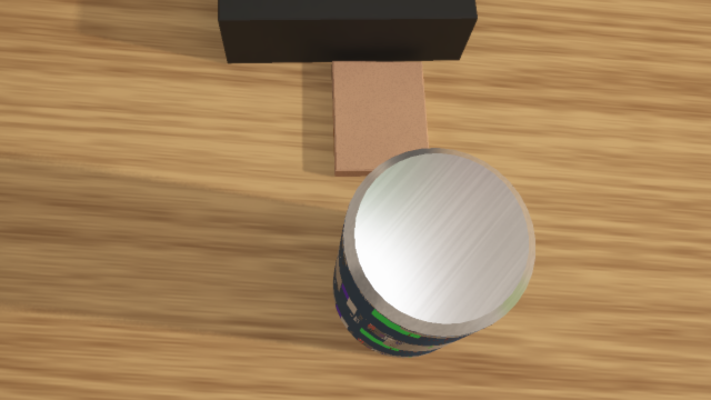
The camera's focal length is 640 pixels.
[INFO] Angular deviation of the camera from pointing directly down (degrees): 19
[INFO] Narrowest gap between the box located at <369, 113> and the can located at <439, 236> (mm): 27
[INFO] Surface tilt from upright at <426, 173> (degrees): 90
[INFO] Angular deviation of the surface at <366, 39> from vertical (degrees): 0
